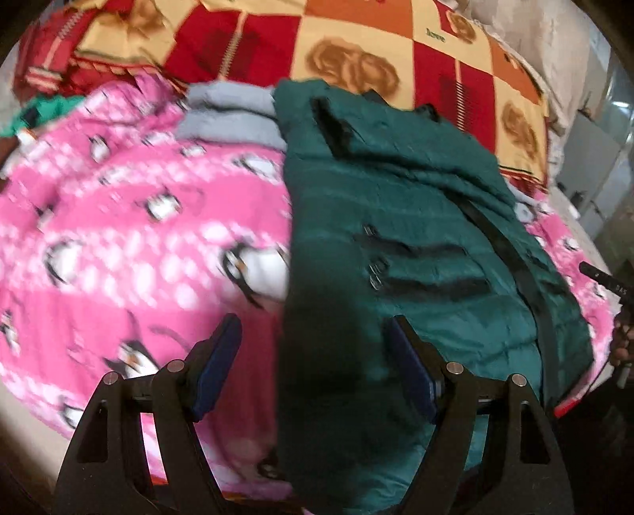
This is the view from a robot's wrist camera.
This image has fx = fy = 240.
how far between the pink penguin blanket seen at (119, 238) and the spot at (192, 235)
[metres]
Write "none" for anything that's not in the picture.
0.073
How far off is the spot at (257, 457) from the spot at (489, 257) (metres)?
0.242
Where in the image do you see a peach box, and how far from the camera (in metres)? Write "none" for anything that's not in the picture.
none
